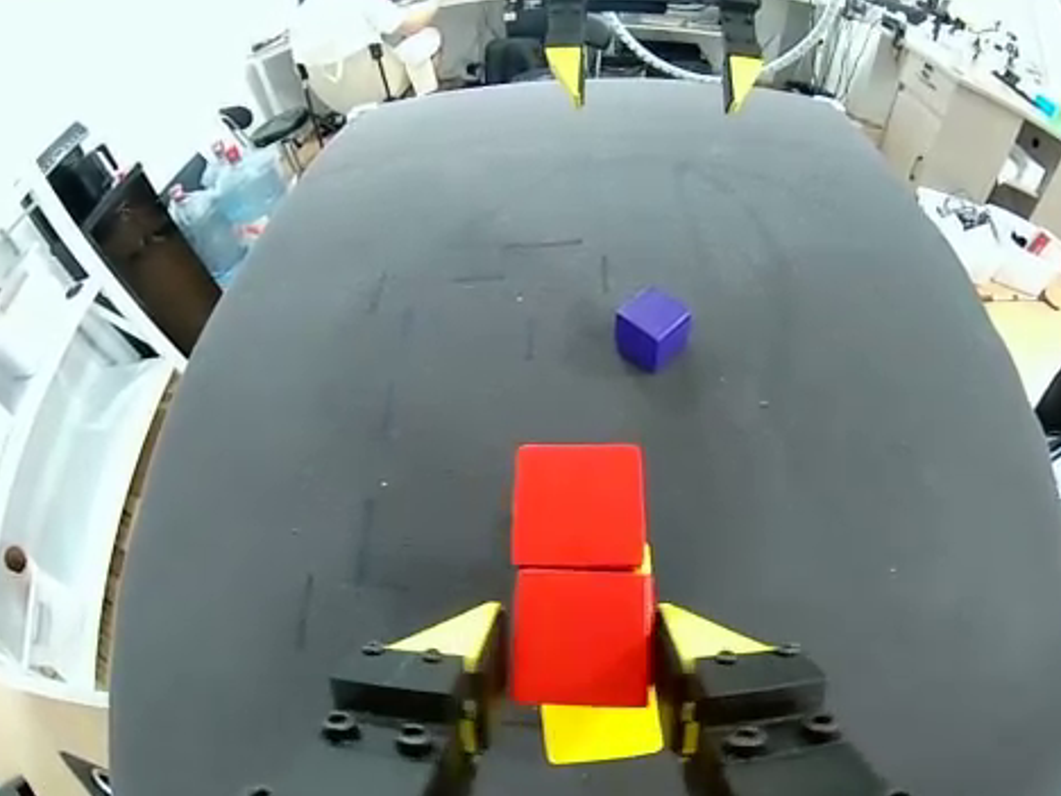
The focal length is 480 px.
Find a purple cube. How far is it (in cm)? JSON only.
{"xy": [654, 323], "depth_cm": 25.2}
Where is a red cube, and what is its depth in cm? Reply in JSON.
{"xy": [583, 622], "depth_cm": 9.6}
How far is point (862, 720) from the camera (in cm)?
17.1
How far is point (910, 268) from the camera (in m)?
0.315
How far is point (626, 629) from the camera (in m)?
0.095
